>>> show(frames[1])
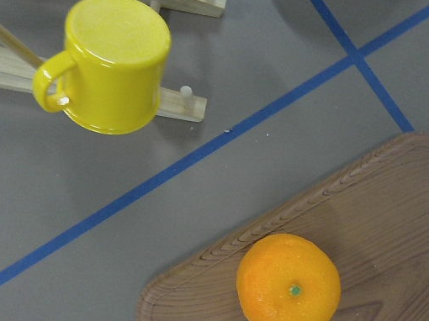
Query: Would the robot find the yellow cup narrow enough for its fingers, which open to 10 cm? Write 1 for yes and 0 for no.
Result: 1
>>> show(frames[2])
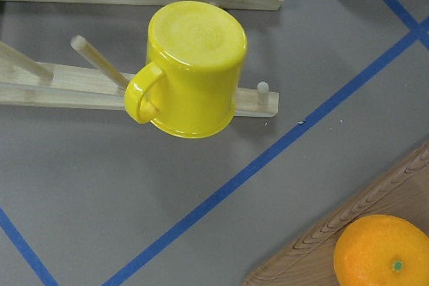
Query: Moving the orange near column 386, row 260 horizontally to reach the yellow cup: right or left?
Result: left
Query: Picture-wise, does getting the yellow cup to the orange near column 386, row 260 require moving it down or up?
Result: down
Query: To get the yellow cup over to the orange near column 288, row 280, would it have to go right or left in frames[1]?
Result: right
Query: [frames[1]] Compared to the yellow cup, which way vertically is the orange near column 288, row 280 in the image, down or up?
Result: down
